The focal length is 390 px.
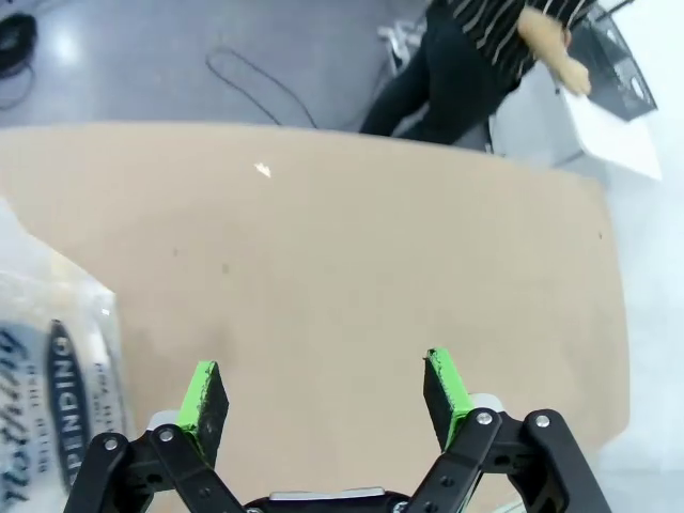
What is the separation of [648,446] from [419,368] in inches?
53.29

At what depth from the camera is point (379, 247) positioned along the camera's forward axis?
49.9 centimetres

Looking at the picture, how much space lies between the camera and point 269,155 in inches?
18.75

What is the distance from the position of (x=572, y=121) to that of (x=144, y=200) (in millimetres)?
909

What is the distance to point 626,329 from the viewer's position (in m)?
0.69

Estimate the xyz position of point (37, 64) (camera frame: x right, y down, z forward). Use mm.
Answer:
(-1347, -876, 1167)

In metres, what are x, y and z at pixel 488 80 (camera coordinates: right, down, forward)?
(0.360, -0.443, 0.830)

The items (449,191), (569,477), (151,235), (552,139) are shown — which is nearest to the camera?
(569,477)

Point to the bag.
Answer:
(48, 397)

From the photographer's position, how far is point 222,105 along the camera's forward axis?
4.694ft

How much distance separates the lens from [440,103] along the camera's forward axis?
3.141ft

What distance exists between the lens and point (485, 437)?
89 mm

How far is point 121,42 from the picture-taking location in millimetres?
1323

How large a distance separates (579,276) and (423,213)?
1.201 feet

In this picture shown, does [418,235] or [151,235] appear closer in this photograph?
[151,235]

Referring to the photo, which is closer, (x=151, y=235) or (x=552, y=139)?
(x=151, y=235)

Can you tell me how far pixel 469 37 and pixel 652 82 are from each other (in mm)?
966

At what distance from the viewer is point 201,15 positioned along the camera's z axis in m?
1.48
